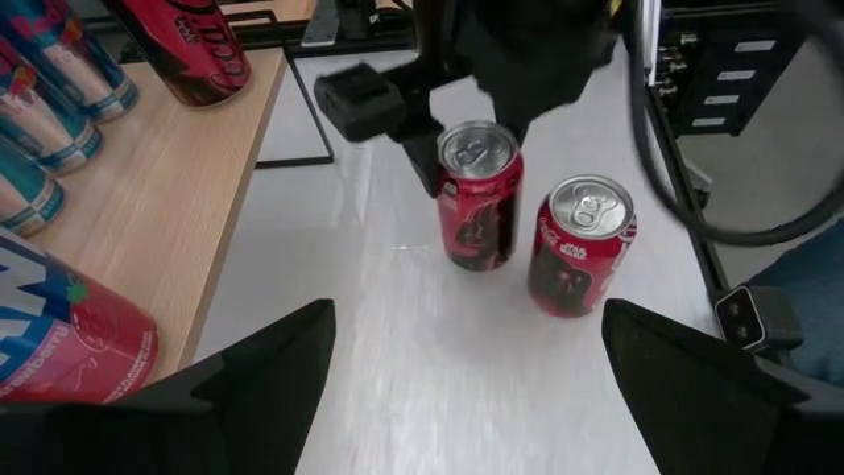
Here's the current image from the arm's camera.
Is the red cola can @ 482,160 left or right of the robot hand?
Answer: Right.
State the distance between the gripper fingertips and the red Coca-Cola can @ 584,238.
Answer: 18.7 centimetres.
For a straight-on approach to the red Fanta can @ 77,335, what lateral and vertical repositioning does the gripper need first?
Answer: Left: 14.6 centimetres, then down: 3.5 centimetres.
What is the remaining forward travel for the fingers to reach the red cola can @ 482,160?
Answer: 18.9 centimetres.
wrist camera vertical offset from the tool axis to the red cola can @ 482,160
Answer: Up: 0.9 centimetres.
